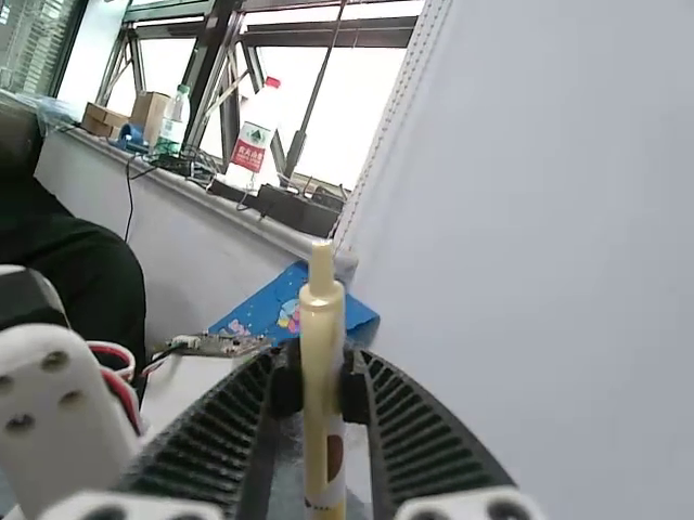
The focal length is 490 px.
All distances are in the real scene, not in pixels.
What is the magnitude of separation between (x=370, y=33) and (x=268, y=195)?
0.331 metres

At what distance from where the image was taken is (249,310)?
72.7 cm

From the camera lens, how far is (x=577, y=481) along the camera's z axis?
17.92 inches

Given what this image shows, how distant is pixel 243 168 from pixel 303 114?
15.3cm

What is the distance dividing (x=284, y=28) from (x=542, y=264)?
0.764 meters

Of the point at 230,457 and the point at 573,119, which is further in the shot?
the point at 573,119

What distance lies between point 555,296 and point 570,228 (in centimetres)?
7.2

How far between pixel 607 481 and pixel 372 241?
0.384 m

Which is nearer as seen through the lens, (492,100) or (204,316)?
(492,100)

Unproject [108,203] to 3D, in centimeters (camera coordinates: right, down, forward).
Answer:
(-62.8, -14.6, 124.3)

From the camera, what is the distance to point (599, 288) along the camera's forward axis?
18.71 inches

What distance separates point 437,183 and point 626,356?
0.962 ft

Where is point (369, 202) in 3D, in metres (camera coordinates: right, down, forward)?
(0.017, -0.084, 0.694)

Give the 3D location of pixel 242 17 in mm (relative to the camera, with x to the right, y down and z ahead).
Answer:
(-259, -548, 1107)

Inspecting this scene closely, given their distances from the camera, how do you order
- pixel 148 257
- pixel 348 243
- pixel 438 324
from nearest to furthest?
pixel 438 324, pixel 348 243, pixel 148 257

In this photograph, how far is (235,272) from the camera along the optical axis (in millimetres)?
868

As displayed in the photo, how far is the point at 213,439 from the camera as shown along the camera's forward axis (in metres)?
0.090

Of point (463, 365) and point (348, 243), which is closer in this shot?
point (463, 365)

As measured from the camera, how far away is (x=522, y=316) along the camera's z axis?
51.9 centimetres

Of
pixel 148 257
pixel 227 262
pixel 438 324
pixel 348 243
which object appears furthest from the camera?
pixel 148 257

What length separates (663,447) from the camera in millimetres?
419

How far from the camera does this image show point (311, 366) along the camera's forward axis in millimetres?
120

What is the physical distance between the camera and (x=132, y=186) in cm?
120.2
